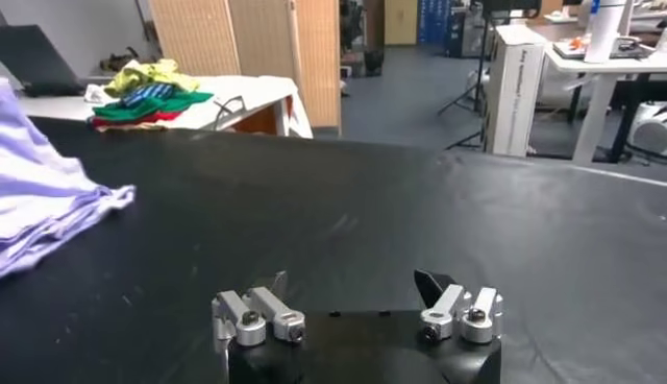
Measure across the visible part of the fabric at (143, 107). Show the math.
Actual span: about 31.5 cm
Edges: (97, 116), (211, 95)
Apparent span = sqrt((211 - 97)^2 + (116 - 95)^2) = 116 px
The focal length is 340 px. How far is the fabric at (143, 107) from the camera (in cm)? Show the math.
Distance from the camera = focal length * actual span / apparent span = 340 * 31.5 / 116 = 92.3 cm
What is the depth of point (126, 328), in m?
0.332
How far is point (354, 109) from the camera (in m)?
3.651
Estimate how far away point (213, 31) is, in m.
2.290
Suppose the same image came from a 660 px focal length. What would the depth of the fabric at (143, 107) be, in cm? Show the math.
Distance from the camera = focal length * actual span / apparent span = 660 * 31.5 / 116 = 179.2 cm
